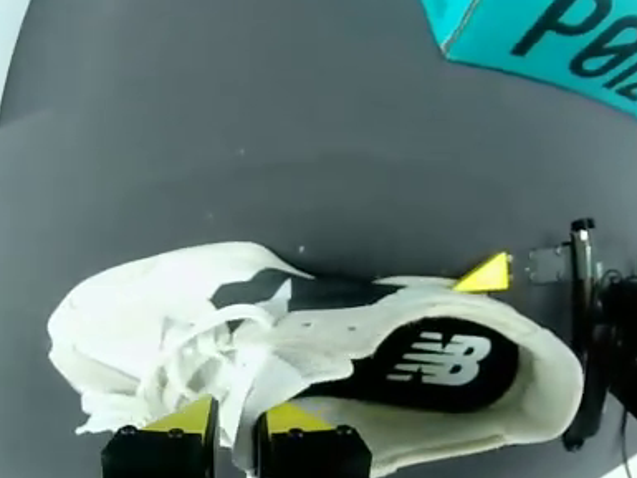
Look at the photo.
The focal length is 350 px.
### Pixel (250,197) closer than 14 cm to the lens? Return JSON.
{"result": false}

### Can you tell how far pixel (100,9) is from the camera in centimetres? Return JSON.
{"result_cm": 22.5}

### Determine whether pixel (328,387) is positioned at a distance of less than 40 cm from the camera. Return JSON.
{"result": true}

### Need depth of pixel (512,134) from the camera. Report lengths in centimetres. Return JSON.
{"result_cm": 23.6}

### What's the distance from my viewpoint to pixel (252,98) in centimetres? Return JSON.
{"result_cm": 22.5}

